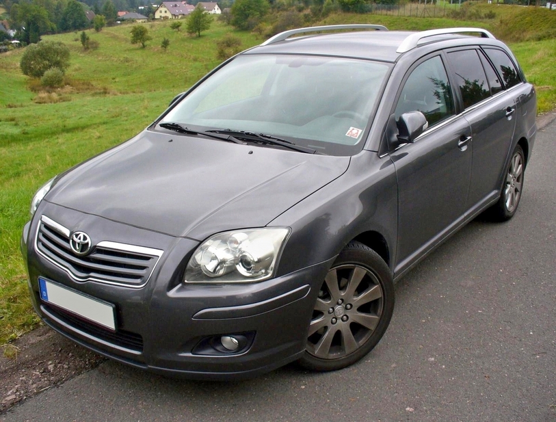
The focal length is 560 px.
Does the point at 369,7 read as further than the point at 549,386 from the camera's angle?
Yes

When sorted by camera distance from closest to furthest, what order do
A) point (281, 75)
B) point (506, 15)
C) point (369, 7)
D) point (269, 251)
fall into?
point (269, 251), point (281, 75), point (506, 15), point (369, 7)

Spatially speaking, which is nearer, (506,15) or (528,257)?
(528,257)

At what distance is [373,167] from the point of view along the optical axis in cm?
314

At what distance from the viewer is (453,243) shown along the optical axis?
4.76 m

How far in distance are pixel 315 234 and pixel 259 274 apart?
1.16 feet

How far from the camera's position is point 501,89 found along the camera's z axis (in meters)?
4.90

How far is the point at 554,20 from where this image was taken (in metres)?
43.3

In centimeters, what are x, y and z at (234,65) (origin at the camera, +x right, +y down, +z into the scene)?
(-34, -114, 439)

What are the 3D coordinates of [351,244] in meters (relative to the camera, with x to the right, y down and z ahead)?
(0.39, 0.18, 2.96)

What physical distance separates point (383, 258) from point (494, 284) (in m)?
1.19

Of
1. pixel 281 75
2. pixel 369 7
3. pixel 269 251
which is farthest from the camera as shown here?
pixel 369 7

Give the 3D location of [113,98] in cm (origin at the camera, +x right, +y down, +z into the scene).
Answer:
(-1183, -808, 4025)

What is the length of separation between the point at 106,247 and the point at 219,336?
2.18ft

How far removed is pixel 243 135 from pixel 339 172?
0.78 m

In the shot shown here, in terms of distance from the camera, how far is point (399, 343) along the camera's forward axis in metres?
3.28

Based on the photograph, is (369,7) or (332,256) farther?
(369,7)

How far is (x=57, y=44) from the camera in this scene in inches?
2773

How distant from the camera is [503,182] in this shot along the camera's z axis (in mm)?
4910

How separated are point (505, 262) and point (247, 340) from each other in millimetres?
2645

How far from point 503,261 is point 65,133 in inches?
877

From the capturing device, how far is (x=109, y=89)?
52.3 metres

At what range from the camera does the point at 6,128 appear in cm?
2547
